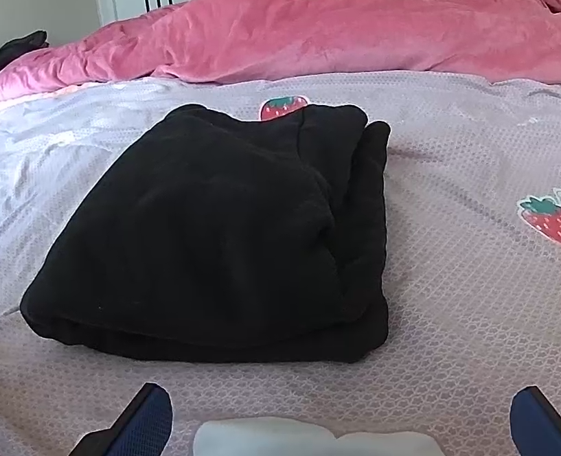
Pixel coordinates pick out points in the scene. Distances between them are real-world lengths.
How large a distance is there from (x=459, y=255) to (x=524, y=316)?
0.203 ft

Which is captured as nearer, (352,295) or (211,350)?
(352,295)

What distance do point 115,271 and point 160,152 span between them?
4.28 inches

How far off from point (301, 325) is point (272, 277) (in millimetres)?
24

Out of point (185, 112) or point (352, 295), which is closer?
point (352, 295)

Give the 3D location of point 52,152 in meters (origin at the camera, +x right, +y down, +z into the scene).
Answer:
(-0.309, -0.107, 0.503)

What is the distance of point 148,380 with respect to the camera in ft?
0.64

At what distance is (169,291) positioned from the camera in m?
0.19

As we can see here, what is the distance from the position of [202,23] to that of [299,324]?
646 mm

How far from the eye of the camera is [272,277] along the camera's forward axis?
176mm

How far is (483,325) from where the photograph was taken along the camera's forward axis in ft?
0.61

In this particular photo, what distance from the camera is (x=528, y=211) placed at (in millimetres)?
275

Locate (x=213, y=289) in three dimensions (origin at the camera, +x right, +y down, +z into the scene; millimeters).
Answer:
(-30, 27, 185)

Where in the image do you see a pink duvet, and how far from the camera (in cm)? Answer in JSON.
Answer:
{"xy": [345, 36], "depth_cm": 53.1}

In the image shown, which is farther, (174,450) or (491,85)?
(491,85)

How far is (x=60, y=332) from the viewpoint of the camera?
0.21 metres

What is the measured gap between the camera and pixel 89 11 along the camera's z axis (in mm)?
2967

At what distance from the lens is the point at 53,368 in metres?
0.21
